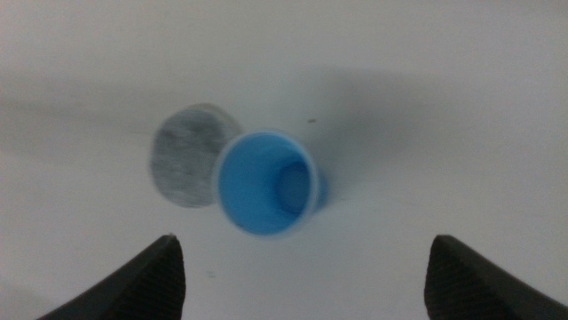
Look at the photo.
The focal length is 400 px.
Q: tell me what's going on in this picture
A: a blue cup sits on a pale, plain surface, right beside a roundish grey patch or object. two dark gripper fingers poke in from the bottom corners, and the whole shot is a bit blurry with soft shadows.
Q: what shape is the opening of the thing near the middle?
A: round, like a circle
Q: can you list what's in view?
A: there's a blue cup, a flat-looking grey roundish thing and two dark gripper fingers over a pale surface.
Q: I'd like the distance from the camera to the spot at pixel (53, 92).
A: About 16.6 inches.
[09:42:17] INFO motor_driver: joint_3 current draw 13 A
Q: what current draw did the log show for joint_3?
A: the log showed joint_3 drawing 13 A.
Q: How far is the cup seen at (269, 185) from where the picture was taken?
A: About 12.4 inches.
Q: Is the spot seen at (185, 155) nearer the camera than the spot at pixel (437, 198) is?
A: No.
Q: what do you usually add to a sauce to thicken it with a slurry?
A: cornstarch mixed with cold water
